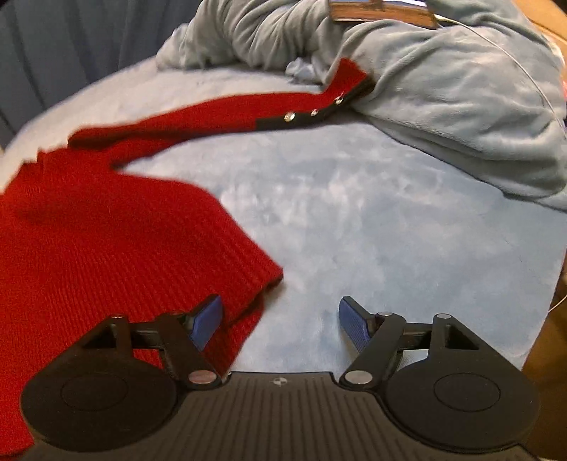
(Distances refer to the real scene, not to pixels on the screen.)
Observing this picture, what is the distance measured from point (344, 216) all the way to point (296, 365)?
0.130 metres

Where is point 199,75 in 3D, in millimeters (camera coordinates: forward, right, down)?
(578, -221, -430)

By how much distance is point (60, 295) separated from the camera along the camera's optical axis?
0.143 m

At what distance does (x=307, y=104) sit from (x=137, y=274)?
0.969 ft

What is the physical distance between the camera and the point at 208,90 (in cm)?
47.4

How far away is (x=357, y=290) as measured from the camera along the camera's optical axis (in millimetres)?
180

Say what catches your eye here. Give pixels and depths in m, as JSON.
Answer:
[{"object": "pale blue plush blanket", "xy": [372, 220], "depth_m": 0.220}, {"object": "bunched grey-blue cover", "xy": [443, 92], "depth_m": 0.230}]

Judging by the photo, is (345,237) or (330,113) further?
(330,113)

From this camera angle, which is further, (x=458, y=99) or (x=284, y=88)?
(x=284, y=88)

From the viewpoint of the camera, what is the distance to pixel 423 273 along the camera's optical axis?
18.3cm

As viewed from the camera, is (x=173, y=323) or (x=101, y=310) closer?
(x=173, y=323)

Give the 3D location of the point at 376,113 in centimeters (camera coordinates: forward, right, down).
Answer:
(30.3, 12.2, -16.2)

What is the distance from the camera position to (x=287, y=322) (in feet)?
0.558

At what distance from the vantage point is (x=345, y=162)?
27.2 centimetres

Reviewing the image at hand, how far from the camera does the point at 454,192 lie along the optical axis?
0.236 metres

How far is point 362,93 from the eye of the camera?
299 millimetres

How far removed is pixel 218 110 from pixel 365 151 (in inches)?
7.88

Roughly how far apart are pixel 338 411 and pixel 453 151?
0.314 meters
